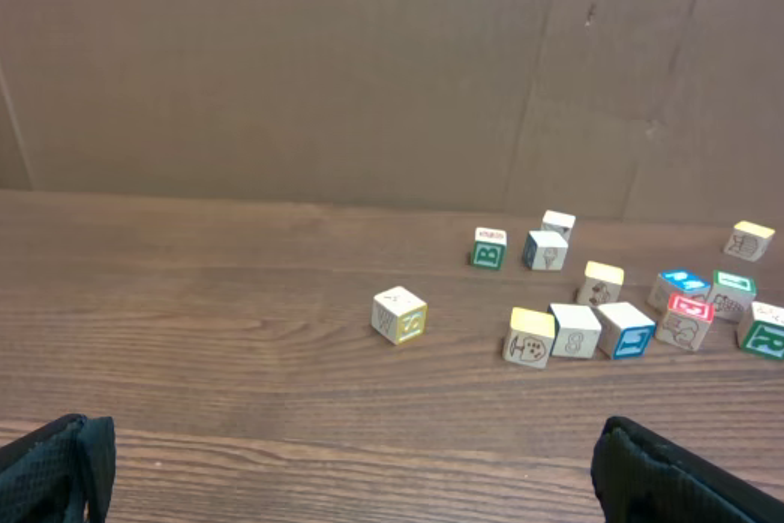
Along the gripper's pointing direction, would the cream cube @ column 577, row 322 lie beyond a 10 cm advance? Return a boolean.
true
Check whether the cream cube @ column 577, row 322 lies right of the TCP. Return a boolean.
true
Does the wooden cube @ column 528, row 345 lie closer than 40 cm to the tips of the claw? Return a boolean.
true
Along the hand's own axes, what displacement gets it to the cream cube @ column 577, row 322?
right by 18.2 cm, down by 12.3 cm and forward by 23.9 cm
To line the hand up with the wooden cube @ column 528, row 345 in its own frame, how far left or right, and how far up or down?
right by 14.3 cm and down by 13.4 cm
